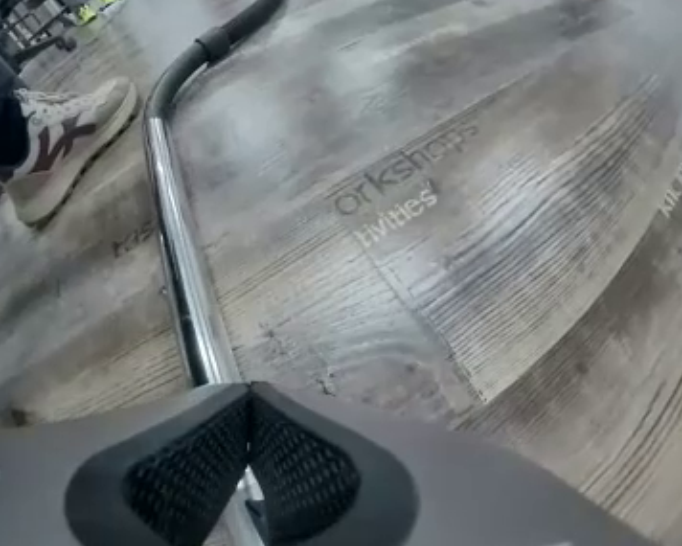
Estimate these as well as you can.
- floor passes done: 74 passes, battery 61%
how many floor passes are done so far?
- 74 passes
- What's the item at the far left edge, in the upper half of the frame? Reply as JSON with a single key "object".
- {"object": "sneaker"}
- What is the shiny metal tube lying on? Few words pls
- a wood-look floor
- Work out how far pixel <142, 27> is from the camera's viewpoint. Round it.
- I'd estimate 58 centimeters.
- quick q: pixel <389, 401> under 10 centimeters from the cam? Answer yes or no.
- No.
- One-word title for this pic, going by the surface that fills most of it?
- Floor
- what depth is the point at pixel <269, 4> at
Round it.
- The point at pixel <269, 4> sits about 43 centimeters away.
